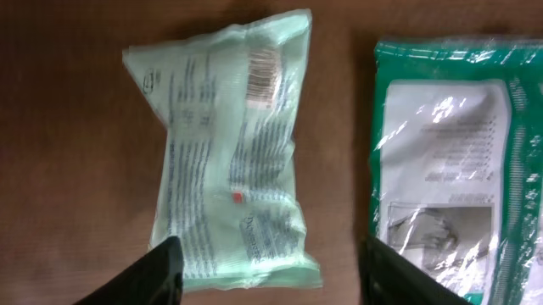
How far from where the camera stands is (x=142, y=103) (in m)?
0.145

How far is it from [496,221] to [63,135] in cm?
23.1

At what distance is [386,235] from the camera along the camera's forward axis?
14.4 centimetres

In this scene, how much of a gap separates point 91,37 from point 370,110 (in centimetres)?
15.0

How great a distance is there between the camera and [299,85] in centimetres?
12.1

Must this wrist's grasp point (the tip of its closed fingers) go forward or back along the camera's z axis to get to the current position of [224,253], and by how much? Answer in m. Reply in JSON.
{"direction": "forward", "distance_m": 0.022}

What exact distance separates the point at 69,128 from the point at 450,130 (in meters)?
0.198

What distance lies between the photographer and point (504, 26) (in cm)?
14.4

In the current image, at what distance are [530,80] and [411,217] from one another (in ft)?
0.297

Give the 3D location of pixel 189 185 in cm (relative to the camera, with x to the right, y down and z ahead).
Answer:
(-3.3, 1.3, 11.2)

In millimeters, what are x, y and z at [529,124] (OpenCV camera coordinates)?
(129, -14, 136)

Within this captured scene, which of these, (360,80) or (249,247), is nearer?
(249,247)

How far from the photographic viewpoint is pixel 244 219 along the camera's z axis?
12.2cm

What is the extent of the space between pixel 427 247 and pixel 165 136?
0.491 ft

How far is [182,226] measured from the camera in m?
0.113

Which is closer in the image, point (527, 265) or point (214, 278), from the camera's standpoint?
point (214, 278)

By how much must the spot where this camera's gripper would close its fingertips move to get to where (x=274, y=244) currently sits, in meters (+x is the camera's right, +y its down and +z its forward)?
(0.002, 0.007, 0.029)

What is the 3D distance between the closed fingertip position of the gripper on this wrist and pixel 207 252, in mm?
34

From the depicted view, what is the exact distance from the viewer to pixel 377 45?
0.135 m

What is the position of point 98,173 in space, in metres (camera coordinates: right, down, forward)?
(-0.095, 0.011, 0.149)

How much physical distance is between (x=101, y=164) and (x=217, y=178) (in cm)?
7.7

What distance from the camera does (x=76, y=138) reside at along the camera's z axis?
0.480 ft

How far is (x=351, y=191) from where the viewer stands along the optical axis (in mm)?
156

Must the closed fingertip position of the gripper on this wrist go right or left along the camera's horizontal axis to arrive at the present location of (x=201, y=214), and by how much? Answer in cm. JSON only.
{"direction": "left", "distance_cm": 2.9}
